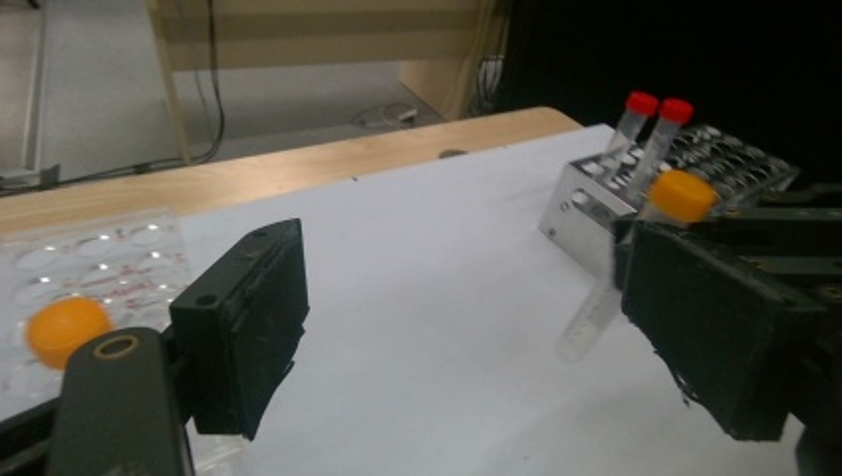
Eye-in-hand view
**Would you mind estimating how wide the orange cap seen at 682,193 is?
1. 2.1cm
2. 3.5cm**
1.

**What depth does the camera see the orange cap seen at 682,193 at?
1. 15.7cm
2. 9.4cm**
1.

